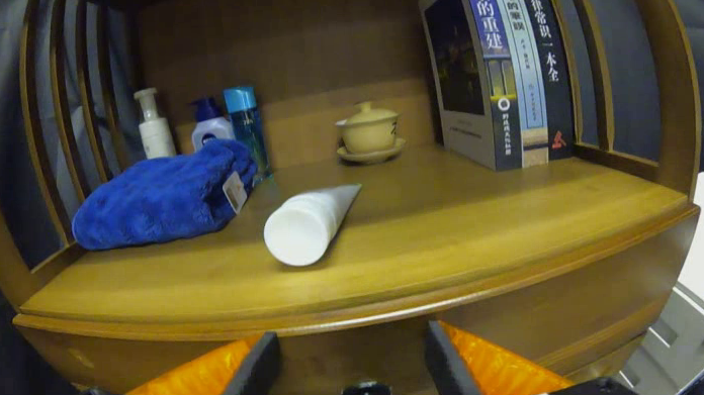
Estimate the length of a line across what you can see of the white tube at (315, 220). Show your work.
Physical span ≈ 3.7 cm
Opposite edges: (284, 201), (337, 234)
Span in the image = sqrt((337 - 284)^2 + (234 - 201)^2) = 62 px
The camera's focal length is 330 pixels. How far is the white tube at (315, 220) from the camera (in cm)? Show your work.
Distance = focal length * physical span / span in the image = 330 * 3.7 / 62 = 19.7 cm
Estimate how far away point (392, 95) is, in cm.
47.4
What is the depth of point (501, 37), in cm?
25.1
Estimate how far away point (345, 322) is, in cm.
14.5
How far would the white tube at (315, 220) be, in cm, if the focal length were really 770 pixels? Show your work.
Distance = focal length * physical span / span in the image = 770 * 3.7 / 62 = 46.0 cm
